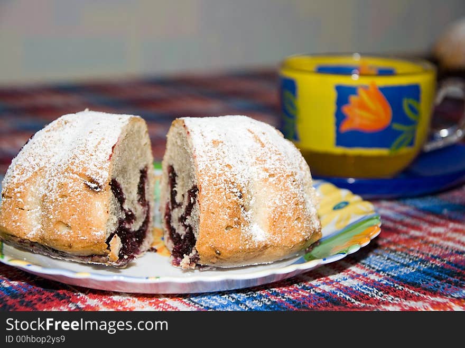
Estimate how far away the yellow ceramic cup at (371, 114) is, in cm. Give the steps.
Opposite edges: (280, 114), (464, 114)
True span ≈ 9.9 cm
Span in the image = 464 - 280 = 184 px
Focal length ≈ 840 px
Distance = focal length · true span / span in the image = 840 · 9.9 / 184 = 45.2 cm
